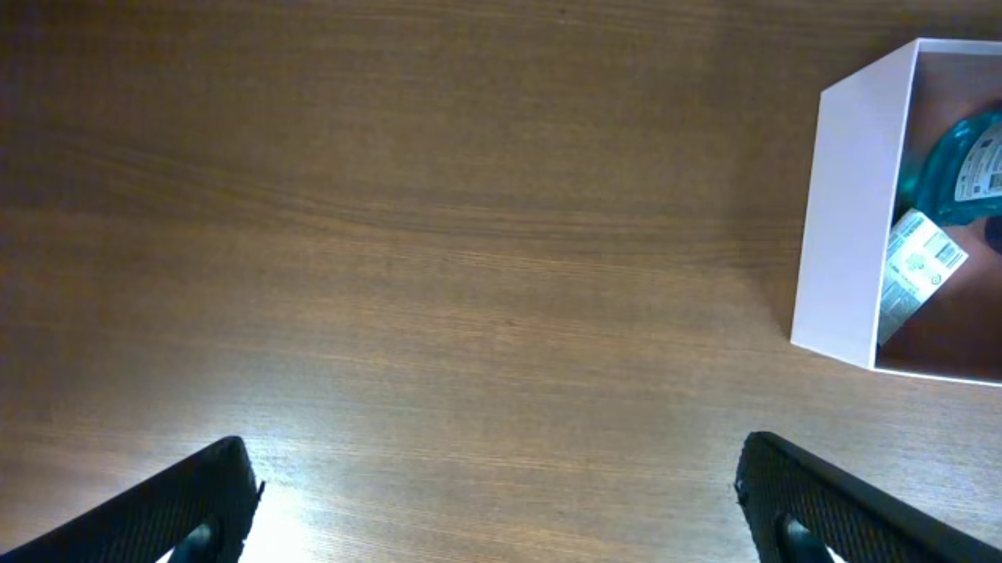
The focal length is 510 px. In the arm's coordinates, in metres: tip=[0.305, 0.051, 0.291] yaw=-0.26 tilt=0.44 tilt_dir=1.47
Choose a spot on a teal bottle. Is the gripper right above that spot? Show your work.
Teal bottle: at (951, 188)
Going straight down, the gripper lands at: (529, 317)
Offset right in the image ≈ 0.282 m
Offset up in the image ≈ 0.096 m
Image right, in the arm's axes = (cos(yaw), sin(yaw)) = (cos(-0.26), sin(-0.26)) = (0.966, -0.257)
Image up, in the arm's axes = (-sin(yaw), cos(yaw)) = (0.257, 0.966)
Move = offset right × image right + offset up × image up = 0.282 × (0.966, -0.257) + 0.096 × (0.257, 0.966) = (0.297, 0.020) m
Goal = tip + move = (0.305, 0.051) + (0.297, 0.020) = (0.602, 0.071) m
Distance to move = √(0.297² + 0.020²) = 0.298 m
Lined up (within 0.02 m)? 0.298 ≥ 0.02, so no
